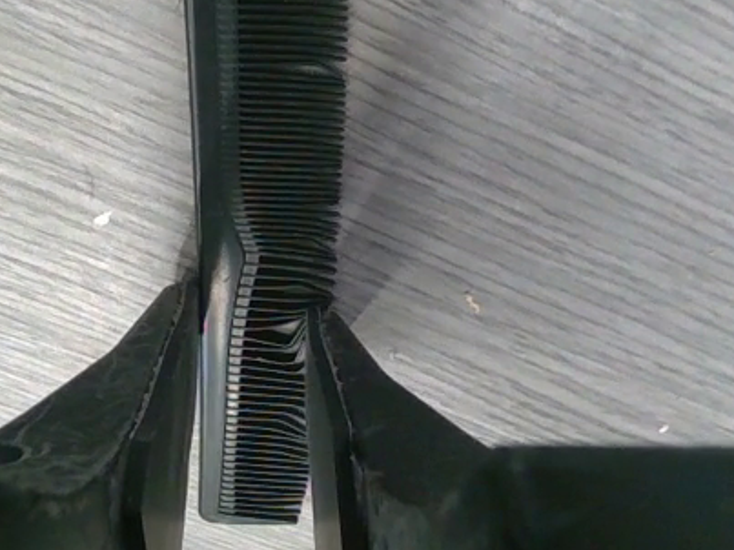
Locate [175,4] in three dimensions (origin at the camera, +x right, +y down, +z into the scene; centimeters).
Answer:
(-2.8, -3.9, 11.1)

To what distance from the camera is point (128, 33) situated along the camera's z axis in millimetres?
114

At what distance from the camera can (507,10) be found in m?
0.110

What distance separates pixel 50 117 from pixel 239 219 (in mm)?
36

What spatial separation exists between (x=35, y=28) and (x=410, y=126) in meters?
0.060

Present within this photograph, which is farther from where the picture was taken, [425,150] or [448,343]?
[448,343]

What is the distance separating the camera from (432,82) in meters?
0.118

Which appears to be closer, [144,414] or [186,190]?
[144,414]

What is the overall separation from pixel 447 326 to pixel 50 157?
0.256 feet

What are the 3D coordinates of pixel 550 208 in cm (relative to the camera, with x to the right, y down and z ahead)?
(2.9, -1.1, 13.2)

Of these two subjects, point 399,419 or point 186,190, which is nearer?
point 399,419

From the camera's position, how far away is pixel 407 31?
0.112m

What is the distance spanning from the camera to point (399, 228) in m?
0.136

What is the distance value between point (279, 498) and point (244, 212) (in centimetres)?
6.5

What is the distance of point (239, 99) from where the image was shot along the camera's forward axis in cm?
11.6

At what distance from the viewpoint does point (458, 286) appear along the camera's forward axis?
0.144 meters

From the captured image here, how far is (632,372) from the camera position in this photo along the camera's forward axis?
0.514 feet

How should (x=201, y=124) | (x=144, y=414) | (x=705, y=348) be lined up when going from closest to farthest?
1. (x=144, y=414)
2. (x=201, y=124)
3. (x=705, y=348)

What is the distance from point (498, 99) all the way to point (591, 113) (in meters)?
0.014

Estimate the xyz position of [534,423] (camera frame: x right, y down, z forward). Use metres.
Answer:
(0.034, 0.030, 0.168)

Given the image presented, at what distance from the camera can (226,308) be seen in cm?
13.9

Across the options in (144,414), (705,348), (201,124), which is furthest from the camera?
(705,348)

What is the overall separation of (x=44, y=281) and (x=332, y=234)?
0.059 metres
